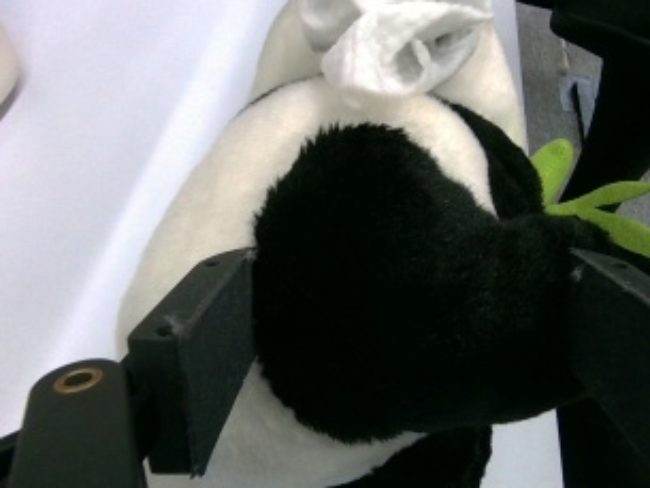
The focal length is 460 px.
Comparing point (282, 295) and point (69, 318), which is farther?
point (69, 318)

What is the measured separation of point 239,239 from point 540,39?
1.667 m

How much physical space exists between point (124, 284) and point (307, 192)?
0.480 ft

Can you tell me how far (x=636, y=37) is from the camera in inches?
12.76

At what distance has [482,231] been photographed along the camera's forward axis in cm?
9.7

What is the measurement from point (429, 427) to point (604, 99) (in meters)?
0.397

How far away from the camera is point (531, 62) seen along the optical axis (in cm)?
139.8

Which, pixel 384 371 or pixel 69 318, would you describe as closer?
pixel 384 371

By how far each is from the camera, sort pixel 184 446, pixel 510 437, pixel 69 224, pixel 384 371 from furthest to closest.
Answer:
pixel 69 224 > pixel 510 437 > pixel 384 371 > pixel 184 446

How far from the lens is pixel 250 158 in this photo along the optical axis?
0.128m

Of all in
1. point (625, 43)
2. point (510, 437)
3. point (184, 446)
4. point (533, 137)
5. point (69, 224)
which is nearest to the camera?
point (184, 446)

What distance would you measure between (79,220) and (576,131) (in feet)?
4.446

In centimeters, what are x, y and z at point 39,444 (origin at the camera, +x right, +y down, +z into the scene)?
(-3.2, 2.3, 5.4)

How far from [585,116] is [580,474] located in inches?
49.50

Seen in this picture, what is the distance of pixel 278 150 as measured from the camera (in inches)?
4.97

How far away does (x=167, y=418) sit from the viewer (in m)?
0.069

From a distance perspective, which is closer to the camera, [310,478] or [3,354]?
[310,478]

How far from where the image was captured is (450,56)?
0.124 meters

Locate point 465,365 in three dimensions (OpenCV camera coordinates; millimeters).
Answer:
(31, 27, 100)

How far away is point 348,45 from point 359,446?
100mm

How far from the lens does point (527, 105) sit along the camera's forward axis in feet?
4.244

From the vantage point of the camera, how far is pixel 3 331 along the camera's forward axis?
0.213 metres

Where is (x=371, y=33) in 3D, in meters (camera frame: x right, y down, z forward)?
(0.012, -0.053, 0.115)
